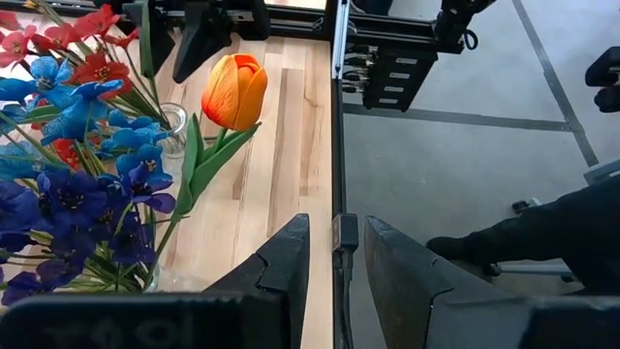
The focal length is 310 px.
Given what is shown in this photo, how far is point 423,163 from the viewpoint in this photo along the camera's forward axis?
1.671 metres

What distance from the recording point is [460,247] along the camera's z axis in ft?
4.389

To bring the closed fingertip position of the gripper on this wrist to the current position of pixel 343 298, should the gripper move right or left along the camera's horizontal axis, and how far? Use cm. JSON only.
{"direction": "right", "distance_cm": 3.1}

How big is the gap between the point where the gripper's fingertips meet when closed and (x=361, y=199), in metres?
1.436

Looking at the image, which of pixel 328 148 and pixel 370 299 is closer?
pixel 328 148

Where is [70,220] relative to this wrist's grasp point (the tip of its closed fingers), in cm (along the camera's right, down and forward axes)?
(-13.6, 0.4, 5.3)

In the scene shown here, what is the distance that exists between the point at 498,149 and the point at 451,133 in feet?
0.904

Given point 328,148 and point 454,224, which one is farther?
point 454,224

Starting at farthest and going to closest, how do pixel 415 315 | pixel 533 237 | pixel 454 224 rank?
pixel 454 224, pixel 533 237, pixel 415 315

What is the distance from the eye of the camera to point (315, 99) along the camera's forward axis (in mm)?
584

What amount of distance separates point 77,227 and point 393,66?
27.12 inches

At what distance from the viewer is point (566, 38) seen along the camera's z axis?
7.769 ft

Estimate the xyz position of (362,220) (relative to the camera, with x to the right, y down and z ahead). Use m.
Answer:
(0.239, 0.204, 1.480)

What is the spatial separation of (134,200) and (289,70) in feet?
1.656

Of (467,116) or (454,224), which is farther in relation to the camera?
(467,116)

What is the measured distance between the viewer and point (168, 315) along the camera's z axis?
3.5 cm

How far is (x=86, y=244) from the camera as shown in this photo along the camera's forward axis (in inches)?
6.98

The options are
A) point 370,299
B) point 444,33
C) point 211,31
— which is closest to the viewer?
point 211,31

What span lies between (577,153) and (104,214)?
7.728 feet

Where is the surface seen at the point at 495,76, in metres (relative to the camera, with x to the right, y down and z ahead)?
(1.225, -0.674, 2.078)

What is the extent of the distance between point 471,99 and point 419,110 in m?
0.378

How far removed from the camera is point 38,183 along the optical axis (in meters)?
0.158

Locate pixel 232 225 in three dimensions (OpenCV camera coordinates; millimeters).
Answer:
(-115, 70, 456)

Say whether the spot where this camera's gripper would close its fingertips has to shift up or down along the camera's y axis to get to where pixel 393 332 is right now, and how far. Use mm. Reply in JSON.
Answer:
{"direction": "down", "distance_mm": 20}

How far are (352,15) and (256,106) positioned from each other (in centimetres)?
59.8

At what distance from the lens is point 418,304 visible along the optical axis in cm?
6.4

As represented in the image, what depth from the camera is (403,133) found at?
5.751 ft
